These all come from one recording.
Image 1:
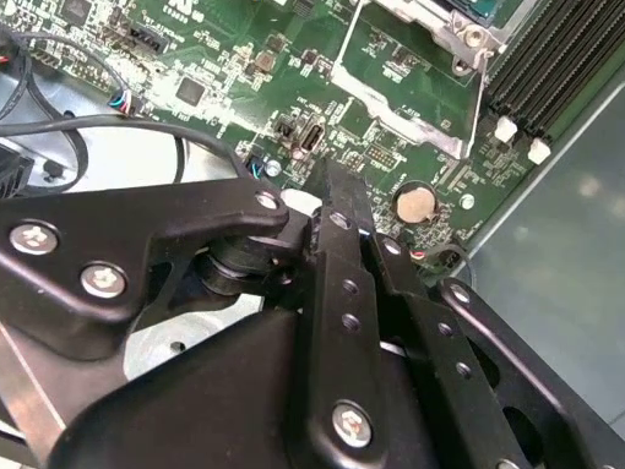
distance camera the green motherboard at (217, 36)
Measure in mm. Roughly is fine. 210 millimetres
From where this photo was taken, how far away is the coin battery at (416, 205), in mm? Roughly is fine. 247 millimetres
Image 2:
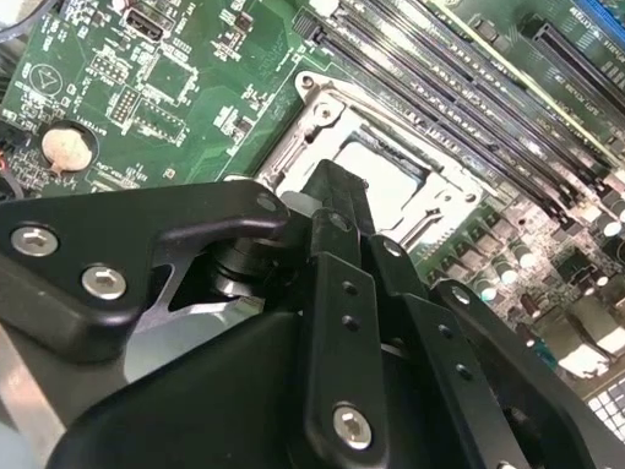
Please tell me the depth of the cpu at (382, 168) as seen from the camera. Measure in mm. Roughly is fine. 210 millimetres
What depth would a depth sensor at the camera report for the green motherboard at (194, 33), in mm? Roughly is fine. 181 millimetres
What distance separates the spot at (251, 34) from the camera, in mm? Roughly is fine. 183 millimetres
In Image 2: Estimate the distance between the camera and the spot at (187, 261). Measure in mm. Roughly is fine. 99 millimetres
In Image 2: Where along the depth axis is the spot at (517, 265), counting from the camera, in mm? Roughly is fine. 250 millimetres
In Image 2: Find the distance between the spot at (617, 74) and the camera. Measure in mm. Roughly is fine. 200 millimetres
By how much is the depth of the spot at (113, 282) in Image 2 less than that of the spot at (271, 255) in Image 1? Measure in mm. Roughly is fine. 42 millimetres
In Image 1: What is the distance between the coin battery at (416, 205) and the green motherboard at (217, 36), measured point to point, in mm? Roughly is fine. 125 millimetres
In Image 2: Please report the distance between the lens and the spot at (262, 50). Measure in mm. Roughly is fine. 186 millimetres
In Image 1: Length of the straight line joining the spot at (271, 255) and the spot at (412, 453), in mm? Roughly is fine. 55 millimetres
